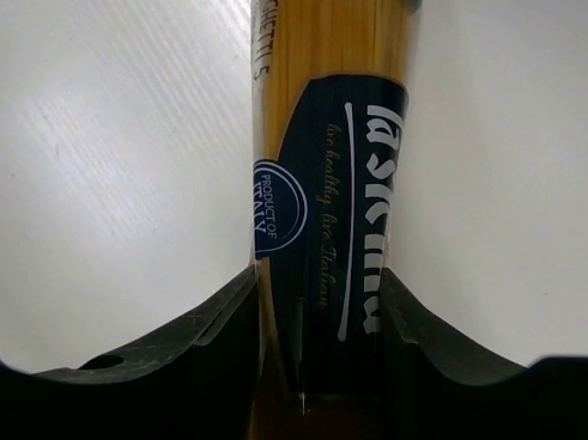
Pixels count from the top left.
<question>Of the spot at pixel 226,208 and the dark-labelled spaghetti pack at pixel 333,136, which lies nearer to the camera? Reply in plain English.</question>
<answer>The dark-labelled spaghetti pack at pixel 333,136 is in front.</answer>
<question>Which is closest to the camera between the spot at pixel 90,256 and the spot at pixel 343,121? Reply in plain English.</question>
<answer>I'd say the spot at pixel 343,121.</answer>
<question>Length of the straight line joining the spot at pixel 423,236 and the dark-labelled spaghetti pack at pixel 333,136? Reply in plain English.</question>
<answer>About 7 inches, straight-line.</answer>
<question>Is the spot at pixel 423,236 out past 6.9 inches from the camera? Yes or no?</question>
<answer>yes</answer>
<question>How far from the camera would you say the spot at pixel 276,319 is? Reply in plain English.</question>
<answer>Depth: 5 inches.</answer>
<question>How far away does the spot at pixel 264,104 sit from the point where this was shot? Reply in plain English.</question>
<answer>It's about 5 inches away.</answer>
<question>does the camera sit more than 20 inches from the spot at pixel 177,54
Yes or no?</question>
<answer>no</answer>
